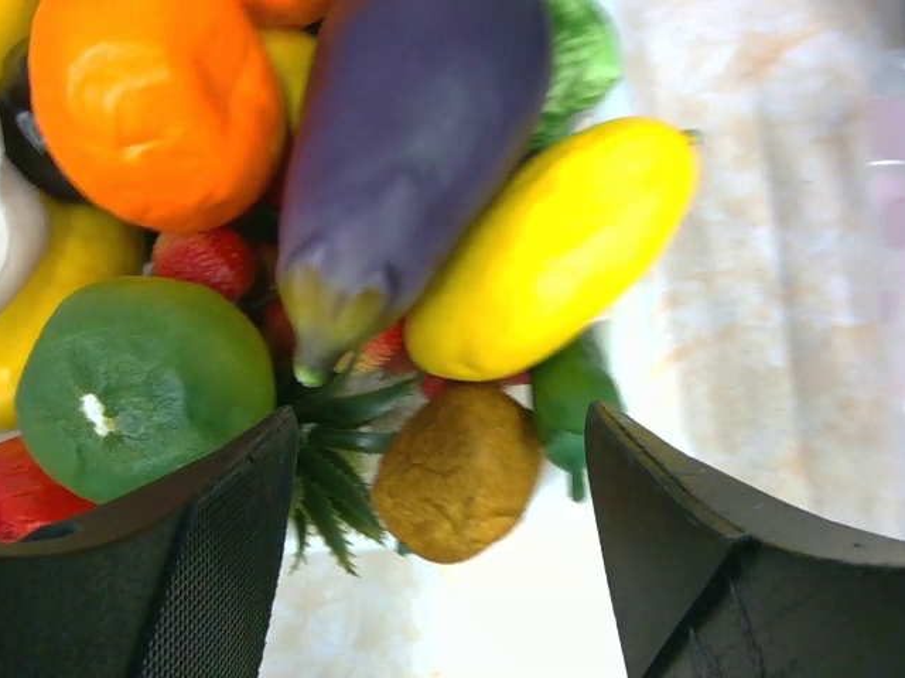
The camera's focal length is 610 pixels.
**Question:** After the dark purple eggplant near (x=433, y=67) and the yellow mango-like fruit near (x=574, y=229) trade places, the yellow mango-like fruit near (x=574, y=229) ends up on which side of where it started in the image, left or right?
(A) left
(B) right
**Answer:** (A)

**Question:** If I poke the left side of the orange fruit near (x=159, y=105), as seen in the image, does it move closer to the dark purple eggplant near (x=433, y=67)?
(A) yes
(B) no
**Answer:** (A)

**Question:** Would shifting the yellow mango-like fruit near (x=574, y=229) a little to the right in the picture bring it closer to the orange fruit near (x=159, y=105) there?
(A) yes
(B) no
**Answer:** (B)

